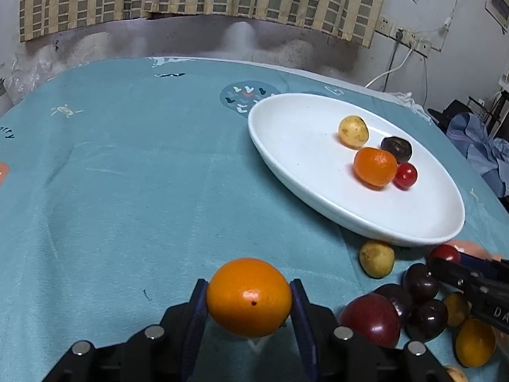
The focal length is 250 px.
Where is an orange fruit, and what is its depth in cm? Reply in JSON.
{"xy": [248, 296], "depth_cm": 9.7}
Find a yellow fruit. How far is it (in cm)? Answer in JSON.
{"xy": [353, 131], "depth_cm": 26.2}
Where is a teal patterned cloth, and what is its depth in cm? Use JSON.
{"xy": [85, 217], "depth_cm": 15.5}
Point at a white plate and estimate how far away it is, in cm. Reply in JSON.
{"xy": [292, 128], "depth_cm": 27.7}
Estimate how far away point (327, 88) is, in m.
0.448
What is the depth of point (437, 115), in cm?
89.8
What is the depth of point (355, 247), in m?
0.180
